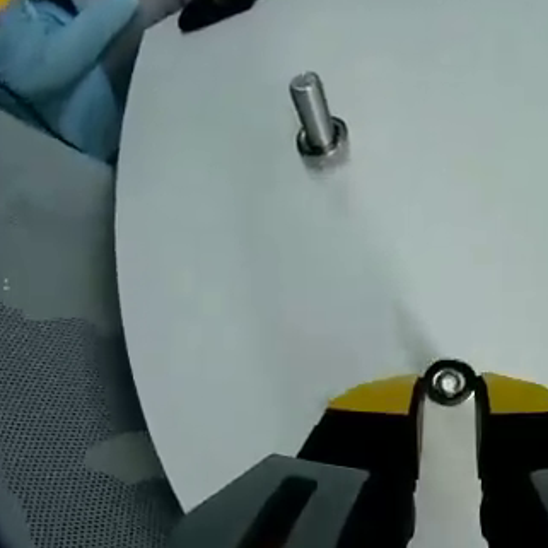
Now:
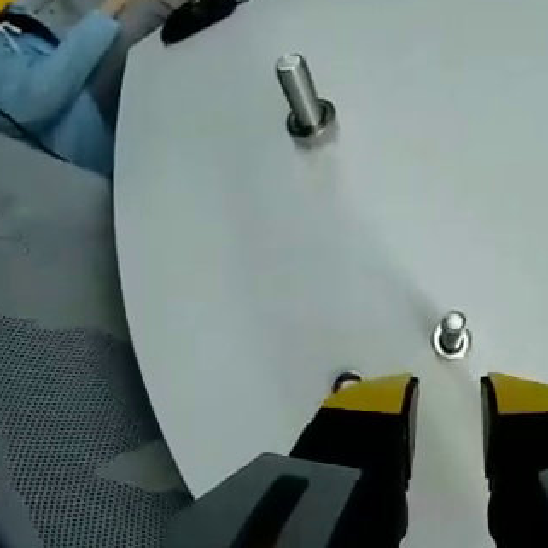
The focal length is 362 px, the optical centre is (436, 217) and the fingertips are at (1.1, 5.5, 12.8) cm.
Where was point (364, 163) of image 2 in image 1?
[374, 188]
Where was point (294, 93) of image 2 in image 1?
[307, 112]
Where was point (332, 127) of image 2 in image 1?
[343, 147]
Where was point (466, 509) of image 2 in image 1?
[459, 519]
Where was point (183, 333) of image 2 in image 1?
[179, 340]
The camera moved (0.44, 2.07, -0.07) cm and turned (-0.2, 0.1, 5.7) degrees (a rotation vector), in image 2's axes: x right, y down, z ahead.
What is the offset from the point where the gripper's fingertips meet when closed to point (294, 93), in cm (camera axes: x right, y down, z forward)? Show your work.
In image 1: (307, 112)
Lens distortion: too large to triangulate
Depth ~ 20.3 cm
Right of the camera ~ -8.9 cm
Down from the camera ~ -7.8 cm
From the fingertips = (right, down, depth) - fingertips = (-8.9, -7.8, 20.3) - (1.1, 5.5, 12.8) = (-10.0, -13.3, 7.5) cm
Would the fingertips close on that exact spot? no
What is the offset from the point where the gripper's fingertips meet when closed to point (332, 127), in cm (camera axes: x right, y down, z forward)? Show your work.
In image 1: (343, 147)
Lens distortion: too large to triangulate
Depth ~ 23.3 cm
Right of the camera ~ -7.1 cm
Down from the camera ~ -6.2 cm
From the fingertips = (right, down, depth) - fingertips = (-7.1, -6.2, 23.3) - (1.1, 5.5, 12.8) = (-8.2, -11.7, 10.5) cm
Would the fingertips close on that exact spot? no
